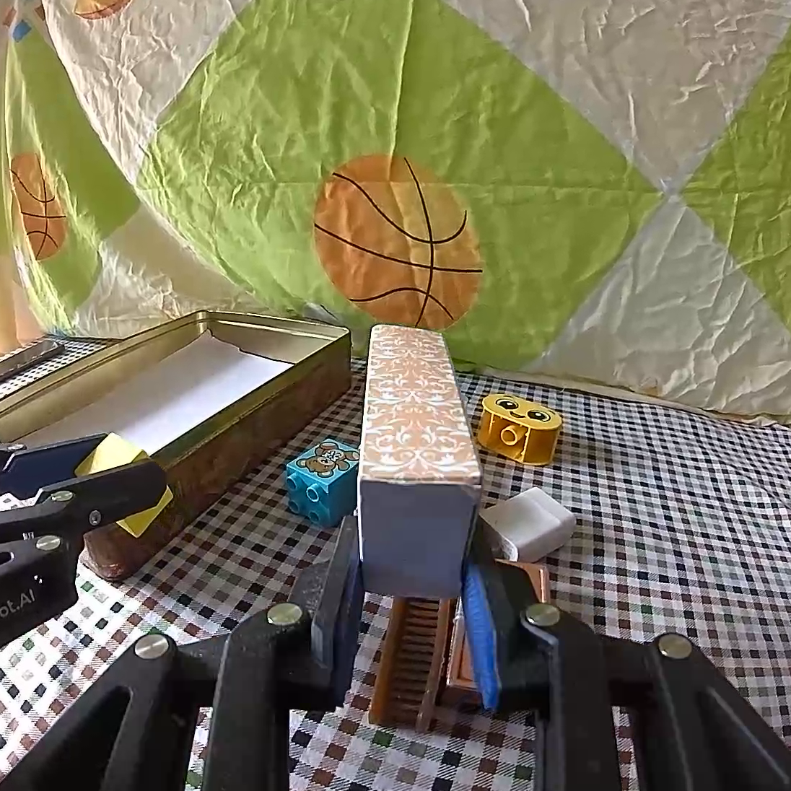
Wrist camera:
Q: the slim box near (x=417, y=450), width
In inches, please.
A: My estimate is 0.9 inches.
Q: The slim box near (x=417, y=450) and the checked cloth near (x=758, y=541): which is further from the camera?
A: I'd go with the checked cloth.
Q: How much distance separates the camera from the white block near (x=525, y=525) (inches)?
A: That's 8.7 inches.
